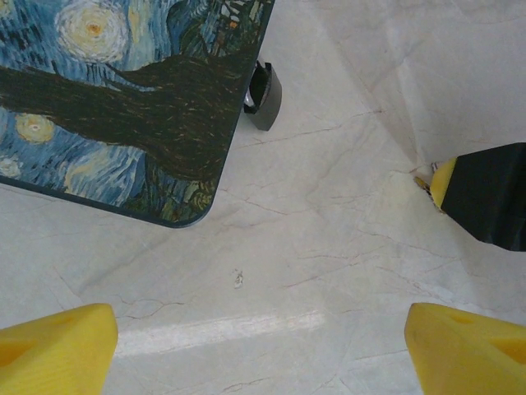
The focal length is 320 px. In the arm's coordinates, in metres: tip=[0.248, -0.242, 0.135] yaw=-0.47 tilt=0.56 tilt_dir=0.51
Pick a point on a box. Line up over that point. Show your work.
Box: pixel (124, 107)
Going straight down, the gripper lands at: (197, 255)
Gap right in the picture: about -0.038 m
Gap up in the picture: about 0.069 m
Picture right, in the arm's axes = (cos(yaw), sin(yaw)) = (cos(-0.47), sin(-0.47)) = (0.892, -0.453)
Picture up, in the arm's axes = (-sin(yaw), cos(yaw)) = (0.453, 0.892)
Move = gap right * picture right + gap up * picture up = -0.038 * (0.892, -0.453) + 0.069 * (0.453, 0.892) = (-0.003, 0.079) m
Goal = tip + move = (0.248, -0.242) + (-0.003, 0.079) = (0.245, -0.163) m
Distance to move = sqrt((-0.003)^2 + 0.079^2) = 0.079 m
Lined up before moving (within 0.02 m)? 0.079 >= 0.02, so no
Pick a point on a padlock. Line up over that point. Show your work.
Padlock: pixel (265, 85)
Going straight down, the gripper lands at: (197, 255)
Gap right in the picture: about 0.032 m
Gap up in the picture: about 0.099 m
Picture right, in the arm's axes = (cos(yaw), sin(yaw)) = (cos(-0.47), sin(-0.47)) = (0.892, -0.453)
Picture up, in the arm's axes = (-sin(yaw), cos(yaw)) = (0.453, 0.892)
Move = gap right * picture right + gap up * picture up = 0.032 * (0.892, -0.453) + 0.099 * (0.453, 0.892) = (0.073, 0.074) m
Goal = tip + move = (0.248, -0.242) + (0.073, 0.074) = (0.321, -0.168) m
Distance to move = sqrt(0.073^2 + 0.074^2) = 0.104 m
Lined up before moving (within 0.02 m)? 0.104 >= 0.02, so no
